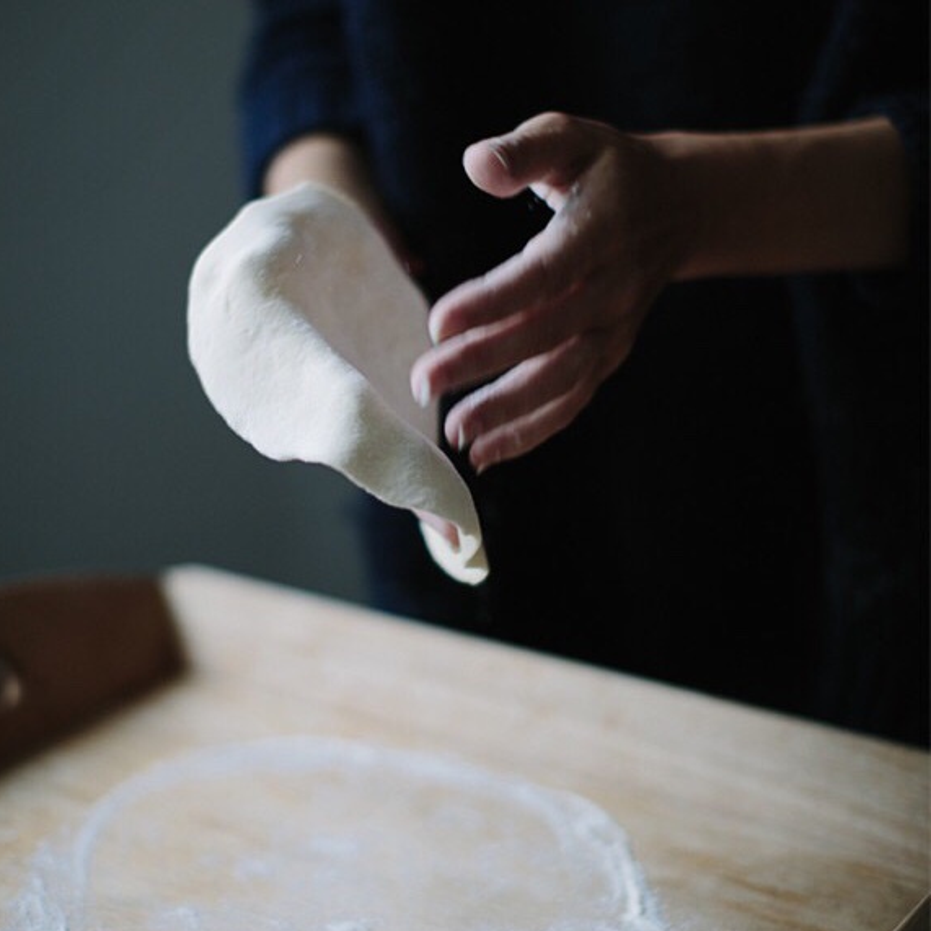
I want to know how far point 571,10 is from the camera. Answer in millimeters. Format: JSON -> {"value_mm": 1026}
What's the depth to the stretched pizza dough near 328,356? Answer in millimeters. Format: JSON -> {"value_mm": 840}
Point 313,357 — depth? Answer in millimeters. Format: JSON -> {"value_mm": 840}
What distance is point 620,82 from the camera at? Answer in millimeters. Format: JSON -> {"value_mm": 1031}
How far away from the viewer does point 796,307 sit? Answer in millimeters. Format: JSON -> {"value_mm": 1070}
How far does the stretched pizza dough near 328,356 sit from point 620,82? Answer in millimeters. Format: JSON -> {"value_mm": 280}
